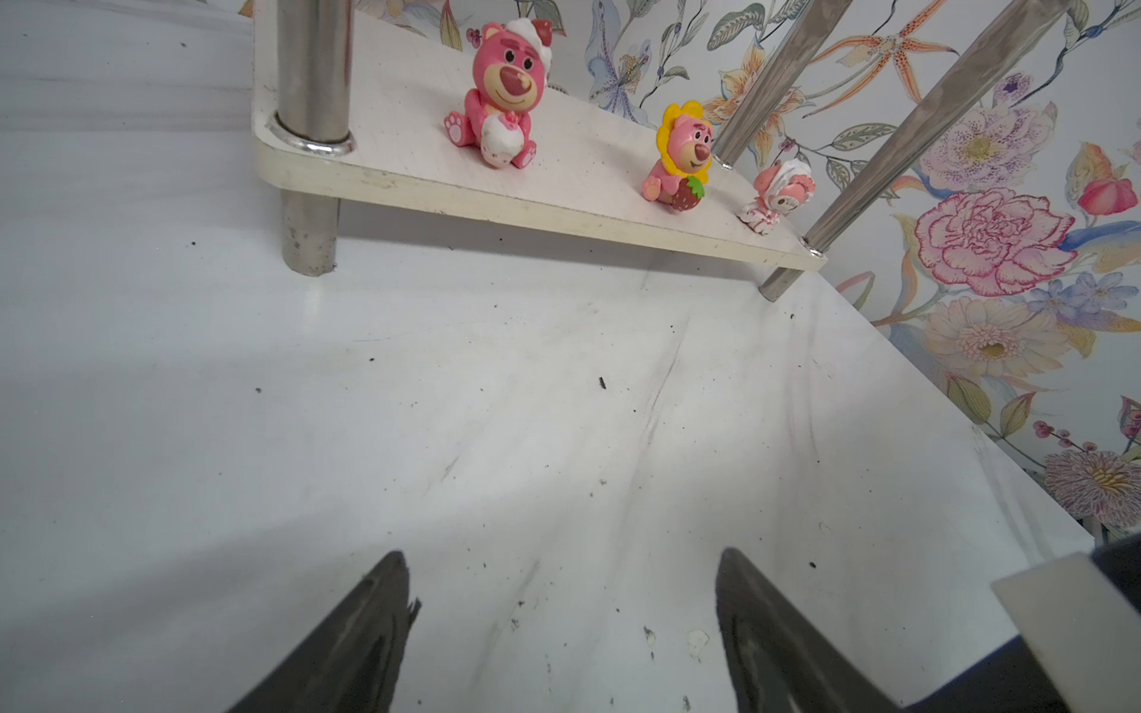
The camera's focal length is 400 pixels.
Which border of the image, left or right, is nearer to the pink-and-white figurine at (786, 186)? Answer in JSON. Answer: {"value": "right"}
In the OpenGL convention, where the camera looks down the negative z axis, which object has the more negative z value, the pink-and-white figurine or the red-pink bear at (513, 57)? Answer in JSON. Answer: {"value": "the pink-and-white figurine"}
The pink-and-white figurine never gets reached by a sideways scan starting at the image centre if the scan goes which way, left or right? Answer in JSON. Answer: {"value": "left"}
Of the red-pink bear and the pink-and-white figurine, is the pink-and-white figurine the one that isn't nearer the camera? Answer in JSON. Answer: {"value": "yes"}
